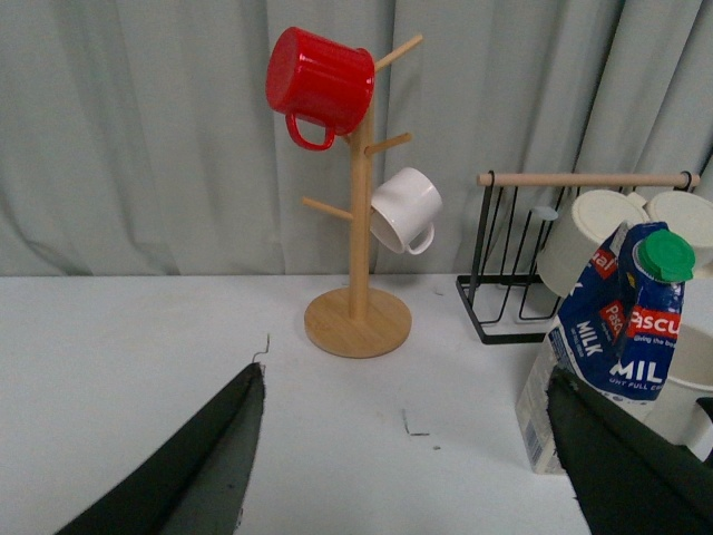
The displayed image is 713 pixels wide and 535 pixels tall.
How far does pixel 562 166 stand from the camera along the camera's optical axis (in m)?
0.547

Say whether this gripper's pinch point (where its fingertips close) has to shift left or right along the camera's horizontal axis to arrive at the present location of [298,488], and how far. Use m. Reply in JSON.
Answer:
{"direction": "left", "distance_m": 0.055}

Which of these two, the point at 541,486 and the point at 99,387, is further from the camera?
the point at 99,387

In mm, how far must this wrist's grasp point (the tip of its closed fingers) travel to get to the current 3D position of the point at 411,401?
344

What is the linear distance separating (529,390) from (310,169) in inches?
12.89

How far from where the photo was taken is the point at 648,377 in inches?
11.01

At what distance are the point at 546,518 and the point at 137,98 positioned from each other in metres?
0.529

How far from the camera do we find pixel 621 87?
0.483 meters

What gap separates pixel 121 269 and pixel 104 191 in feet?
0.410

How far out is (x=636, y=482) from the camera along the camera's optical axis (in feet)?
0.236

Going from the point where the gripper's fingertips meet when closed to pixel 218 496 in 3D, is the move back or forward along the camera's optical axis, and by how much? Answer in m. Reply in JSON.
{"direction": "back", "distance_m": 0.026}

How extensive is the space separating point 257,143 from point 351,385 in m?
0.283

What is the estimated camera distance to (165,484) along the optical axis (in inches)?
2.54

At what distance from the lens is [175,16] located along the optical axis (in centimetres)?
41.5

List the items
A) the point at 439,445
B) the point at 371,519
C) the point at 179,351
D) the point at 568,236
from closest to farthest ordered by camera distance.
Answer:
1. the point at 371,519
2. the point at 439,445
3. the point at 568,236
4. the point at 179,351

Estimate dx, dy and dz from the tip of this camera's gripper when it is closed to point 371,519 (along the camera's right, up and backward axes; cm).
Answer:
(0.2, -16.0, -22.4)

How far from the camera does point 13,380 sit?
44.4cm

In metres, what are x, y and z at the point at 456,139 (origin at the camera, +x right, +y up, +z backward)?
(0.112, 0.152, -0.502)

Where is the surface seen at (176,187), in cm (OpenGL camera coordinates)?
(-21.0, 10.1, -51.6)

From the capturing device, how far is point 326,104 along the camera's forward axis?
357 millimetres

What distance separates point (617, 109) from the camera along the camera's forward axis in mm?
497

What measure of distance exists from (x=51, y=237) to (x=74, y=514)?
0.374 metres

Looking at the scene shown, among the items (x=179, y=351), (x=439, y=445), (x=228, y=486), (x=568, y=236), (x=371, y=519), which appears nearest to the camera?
(x=228, y=486)

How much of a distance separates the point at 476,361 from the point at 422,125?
264 mm

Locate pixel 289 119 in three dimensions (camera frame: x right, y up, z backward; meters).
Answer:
(-0.055, 0.126, -0.362)

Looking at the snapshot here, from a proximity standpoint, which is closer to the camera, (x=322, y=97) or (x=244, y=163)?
(x=322, y=97)

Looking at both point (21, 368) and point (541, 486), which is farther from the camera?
point (21, 368)
